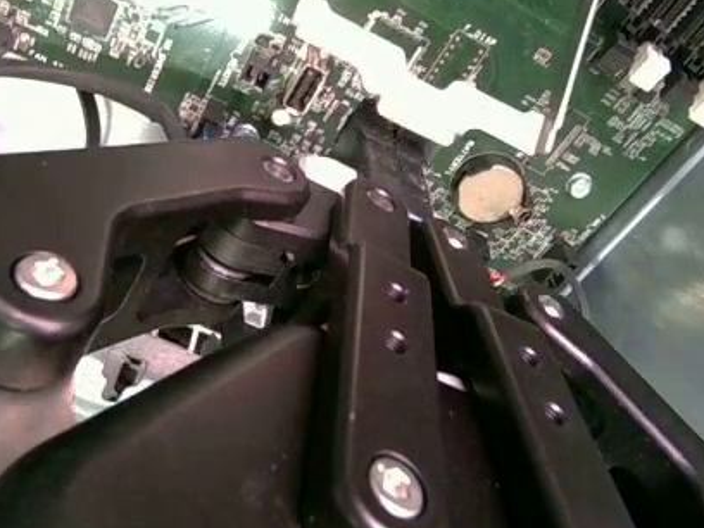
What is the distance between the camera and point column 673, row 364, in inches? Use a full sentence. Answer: Point column 673, row 364 is at a depth of 7.0 inches.
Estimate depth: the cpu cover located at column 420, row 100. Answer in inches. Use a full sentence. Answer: The cpu cover located at column 420, row 100 lies at roughly 5.6 inches from the camera.
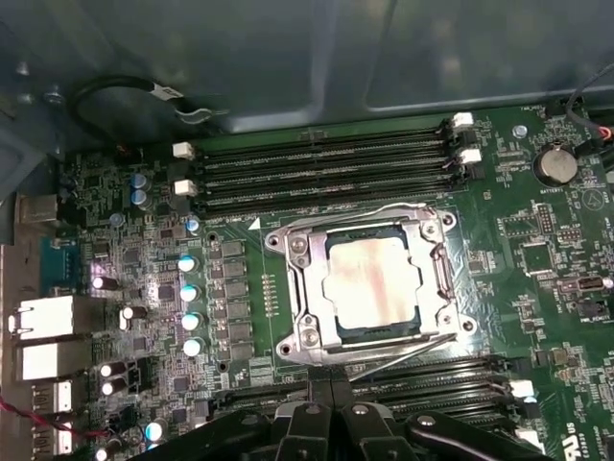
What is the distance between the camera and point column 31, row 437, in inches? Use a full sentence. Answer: Point column 31, row 437 is at a depth of 6.5 inches.
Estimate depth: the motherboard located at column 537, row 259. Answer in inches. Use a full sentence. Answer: The motherboard located at column 537, row 259 lies at roughly 8.0 inches from the camera.
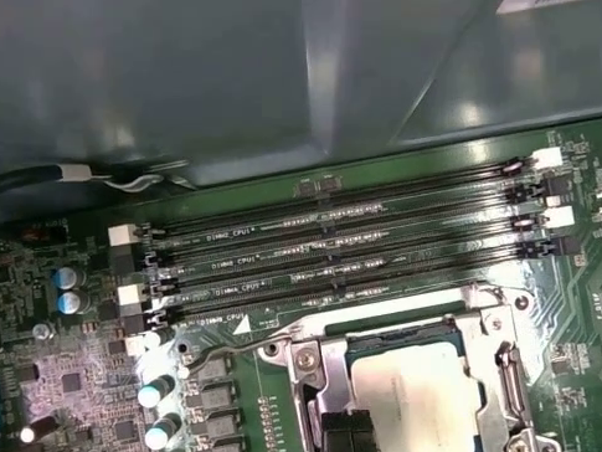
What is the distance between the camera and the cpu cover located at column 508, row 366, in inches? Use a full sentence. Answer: The cpu cover located at column 508, row 366 is at a depth of 6.8 inches.
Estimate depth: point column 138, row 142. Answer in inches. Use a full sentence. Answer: Point column 138, row 142 lies at roughly 5.2 inches from the camera.
